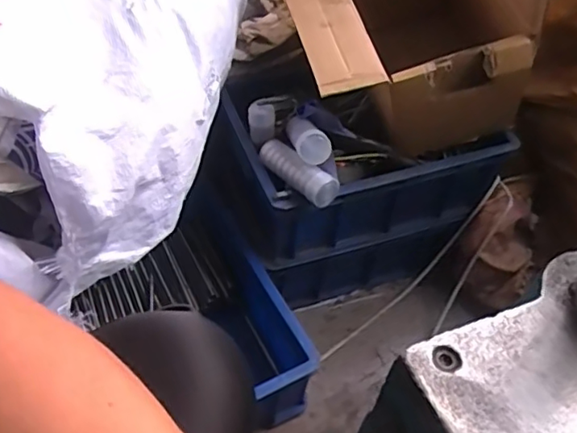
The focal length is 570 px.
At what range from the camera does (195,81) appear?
74.3 cm

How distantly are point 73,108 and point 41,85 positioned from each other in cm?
4.6

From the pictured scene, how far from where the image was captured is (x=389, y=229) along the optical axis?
3.029 feet

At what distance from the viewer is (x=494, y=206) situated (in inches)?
38.01

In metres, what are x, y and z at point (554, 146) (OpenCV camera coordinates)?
(0.444, -0.122, 0.983)

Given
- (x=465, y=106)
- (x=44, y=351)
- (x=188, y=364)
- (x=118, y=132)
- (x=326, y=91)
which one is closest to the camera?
(x=44, y=351)

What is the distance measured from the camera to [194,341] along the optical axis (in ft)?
1.329

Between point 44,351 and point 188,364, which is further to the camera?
point 188,364

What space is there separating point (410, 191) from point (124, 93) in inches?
17.47

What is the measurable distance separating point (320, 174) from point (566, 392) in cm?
38.4

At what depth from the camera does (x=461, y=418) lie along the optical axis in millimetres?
439

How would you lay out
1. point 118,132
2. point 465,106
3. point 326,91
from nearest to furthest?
point 118,132
point 326,91
point 465,106

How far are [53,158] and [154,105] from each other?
0.493 ft

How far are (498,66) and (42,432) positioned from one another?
0.681 m

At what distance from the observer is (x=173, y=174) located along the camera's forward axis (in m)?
0.712

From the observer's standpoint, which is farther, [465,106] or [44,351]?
[465,106]

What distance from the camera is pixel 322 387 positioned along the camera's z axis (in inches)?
35.98

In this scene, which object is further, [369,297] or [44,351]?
[369,297]

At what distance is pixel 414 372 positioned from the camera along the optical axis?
0.461 m

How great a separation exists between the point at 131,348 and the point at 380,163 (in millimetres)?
515

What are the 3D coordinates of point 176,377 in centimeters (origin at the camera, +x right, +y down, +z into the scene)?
(-7.8, 10.9, 39.9)

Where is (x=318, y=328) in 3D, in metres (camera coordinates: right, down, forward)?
(0.048, 0.182, 0.974)

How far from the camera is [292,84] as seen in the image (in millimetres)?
926
